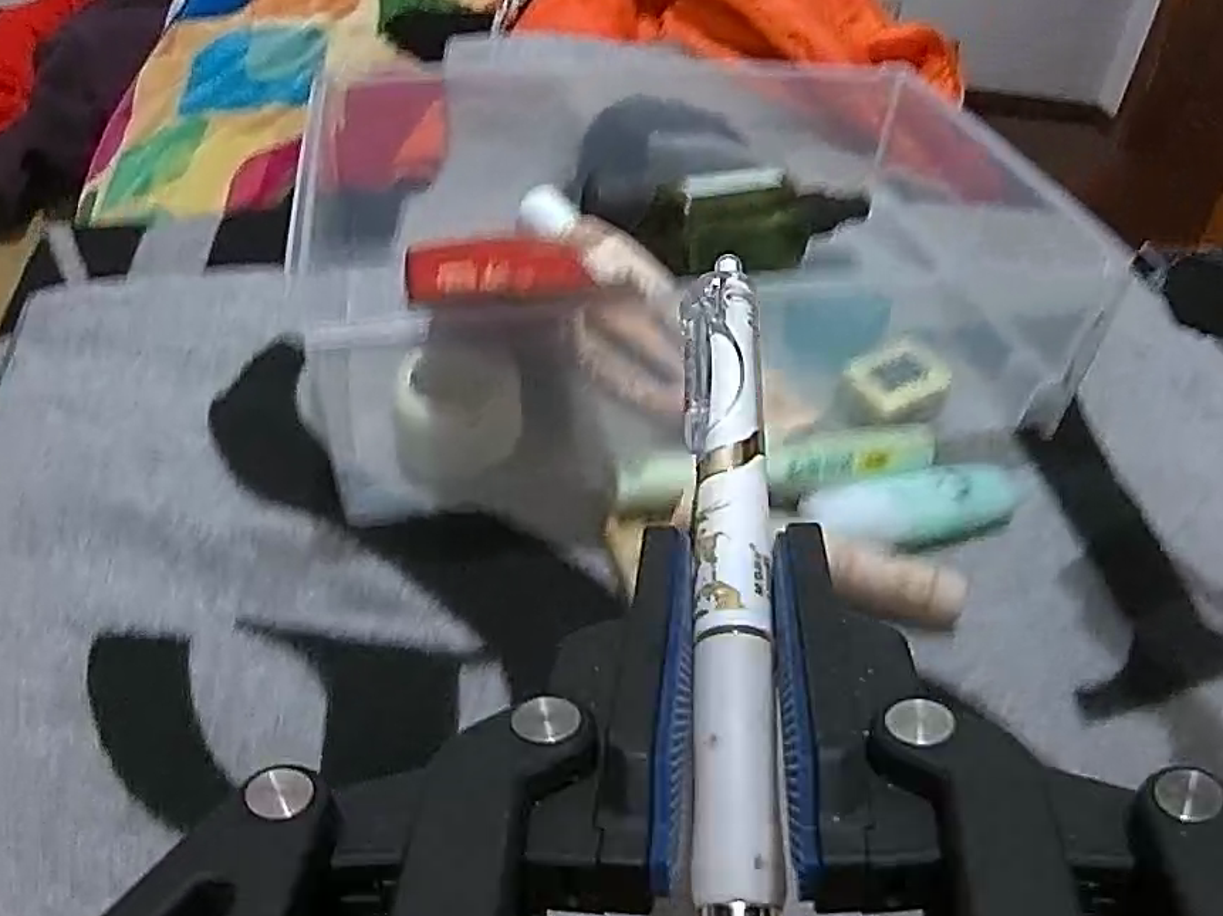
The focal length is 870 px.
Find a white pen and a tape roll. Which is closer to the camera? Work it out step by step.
White pen: pixel (733, 680), depth ≈ 9.6 cm
Tape roll: pixel (456, 405), depth ≈ 21.3 cm
Comparison: 9.6 < 21.3
Answer: white pen
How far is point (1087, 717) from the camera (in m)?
0.211
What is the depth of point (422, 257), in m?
0.281
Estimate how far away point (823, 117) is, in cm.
38.2
